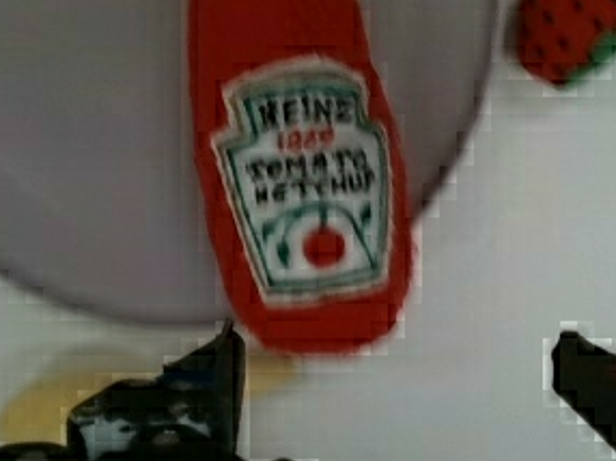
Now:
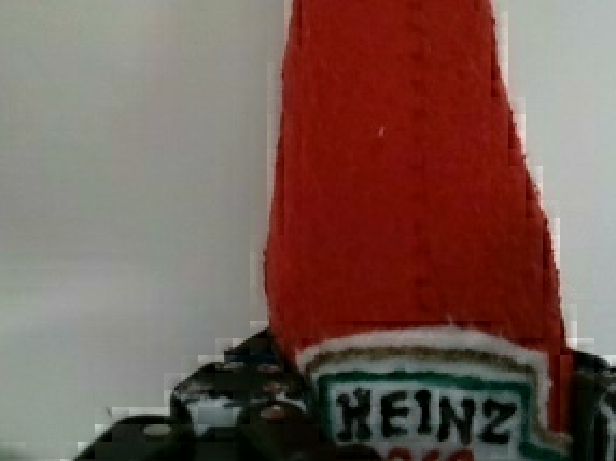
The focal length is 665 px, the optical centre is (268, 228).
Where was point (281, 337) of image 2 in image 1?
moved
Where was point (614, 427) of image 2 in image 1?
on the gripper
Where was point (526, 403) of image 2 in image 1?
moved
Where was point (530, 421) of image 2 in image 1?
moved
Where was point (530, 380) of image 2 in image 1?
moved
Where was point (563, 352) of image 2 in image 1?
on the gripper
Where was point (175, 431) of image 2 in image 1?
on the gripper
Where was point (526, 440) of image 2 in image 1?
moved
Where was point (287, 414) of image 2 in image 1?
on the gripper
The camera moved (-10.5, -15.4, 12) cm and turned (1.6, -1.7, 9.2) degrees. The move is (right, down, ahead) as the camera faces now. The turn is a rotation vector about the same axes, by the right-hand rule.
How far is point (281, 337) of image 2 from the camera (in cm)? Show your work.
Match in image 1: it moved, so can't triangulate
Estimated depth ≈ 13.3 cm
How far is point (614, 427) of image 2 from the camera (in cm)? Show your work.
Match in image 1: it moves with the camera, so can't triangulate
Estimated depth ≈ 11.7 cm
